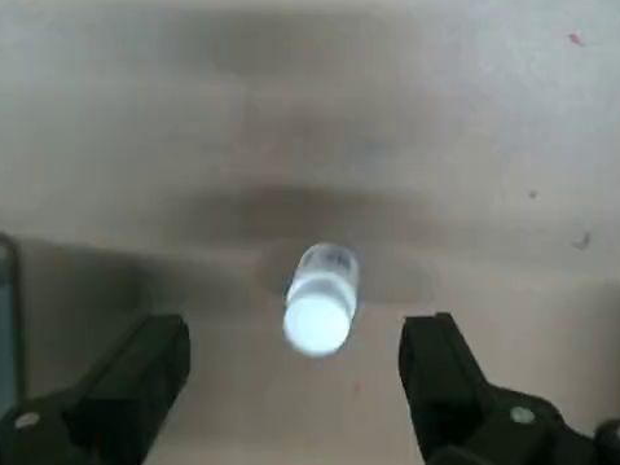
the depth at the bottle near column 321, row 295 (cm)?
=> 23.4 centimeters
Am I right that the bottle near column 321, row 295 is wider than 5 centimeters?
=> no
